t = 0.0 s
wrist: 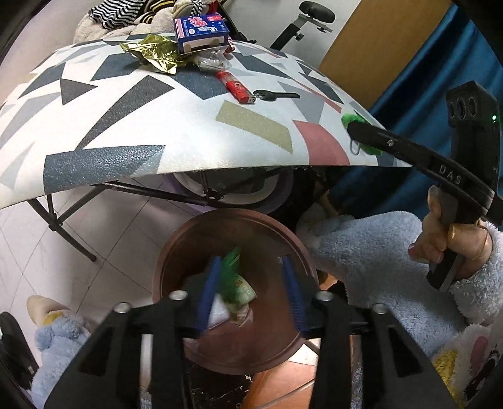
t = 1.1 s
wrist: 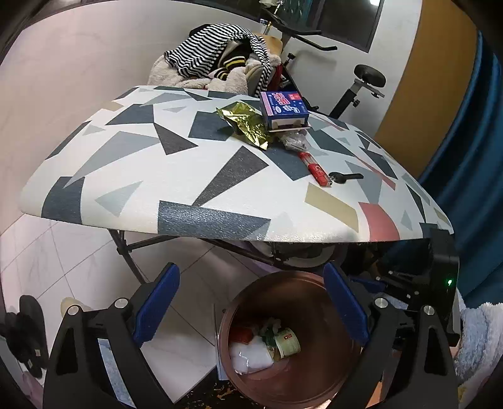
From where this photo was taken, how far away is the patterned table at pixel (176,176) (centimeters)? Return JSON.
{"result_cm": 22.1}
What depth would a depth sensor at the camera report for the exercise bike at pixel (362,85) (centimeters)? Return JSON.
{"result_cm": 81.7}
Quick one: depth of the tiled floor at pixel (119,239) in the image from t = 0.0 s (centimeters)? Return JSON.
{"result_cm": 51.9}
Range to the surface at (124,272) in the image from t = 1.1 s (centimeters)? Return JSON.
{"result_cm": 55.9}
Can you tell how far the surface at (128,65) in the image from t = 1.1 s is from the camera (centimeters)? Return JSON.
{"result_cm": 66.0}
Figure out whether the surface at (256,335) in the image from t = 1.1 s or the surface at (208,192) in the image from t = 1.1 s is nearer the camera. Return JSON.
{"result": "surface at (208,192) in the image from t = 1.1 s"}
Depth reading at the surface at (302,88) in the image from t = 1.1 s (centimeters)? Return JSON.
{"result_cm": 127.6}
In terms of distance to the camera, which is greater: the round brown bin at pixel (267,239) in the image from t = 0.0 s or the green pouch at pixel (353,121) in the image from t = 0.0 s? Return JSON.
{"result": "round brown bin"}
